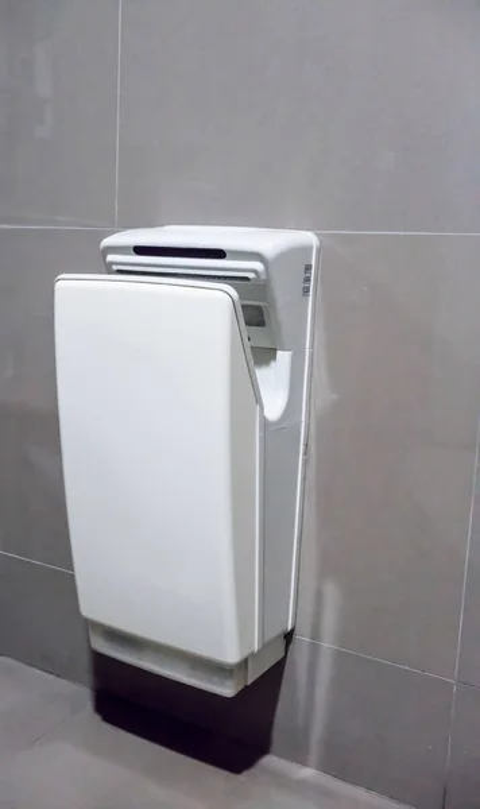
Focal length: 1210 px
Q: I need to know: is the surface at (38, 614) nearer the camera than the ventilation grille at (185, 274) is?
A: Nope.
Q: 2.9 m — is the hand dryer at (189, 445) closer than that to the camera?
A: Yep.
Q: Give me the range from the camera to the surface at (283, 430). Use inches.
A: The range from the camera to the surface at (283, 430) is 72 in.
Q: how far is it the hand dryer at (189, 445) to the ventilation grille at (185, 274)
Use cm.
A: The straight-line distance between the hand dryer at (189, 445) and the ventilation grille at (185, 274) is 28 cm.
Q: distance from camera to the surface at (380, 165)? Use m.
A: The surface at (380, 165) sits 1.77 m from the camera.
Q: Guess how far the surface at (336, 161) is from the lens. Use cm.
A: The estimated depth of the surface at (336, 161) from the camera is 181 cm.
